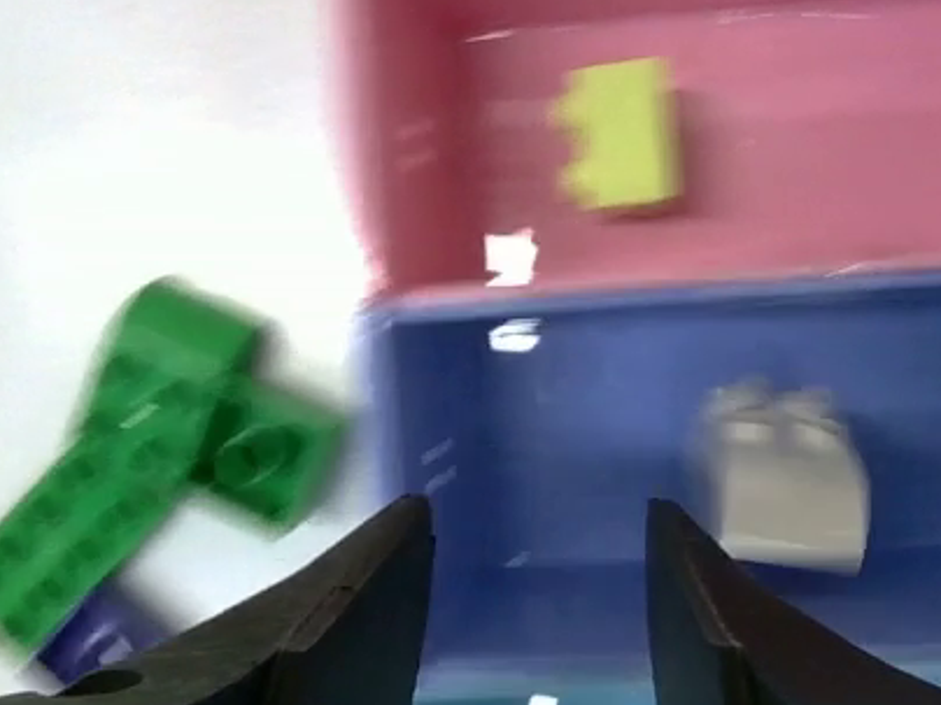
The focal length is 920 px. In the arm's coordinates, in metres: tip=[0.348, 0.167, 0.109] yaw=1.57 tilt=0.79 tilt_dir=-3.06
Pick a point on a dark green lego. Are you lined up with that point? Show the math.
Dark green lego: at (173, 419)
Going straight down, the gripper lands at: (581, 445)
Gap right in the picture ≈ -0.102 m
Gap up in the picture ≈ 0.007 m
Picture right, in the arm's axes = (cos(yaw), sin(yaw)) = (cos(1.57), sin(1.57)) = (0.001, 1.000)
Picture up, in the arm's axes = (-sin(yaw), cos(yaw)) = (-1.000, 0.001)
Move = gap right × picture right + gap up × picture up = -0.102 × (0.001, 1.000) + 0.007 × (-1.000, 0.001) = (-0.007, -0.102) m
Target = tip + move = (0.348, 0.167) + (-0.007, -0.102) = (0.341, 0.065) m
Distance to move = √((-0.007)² + (-0.102)²) = 0.102 m
Lined up (within 0.02 m)? 0.102 ≥ 0.02, so no
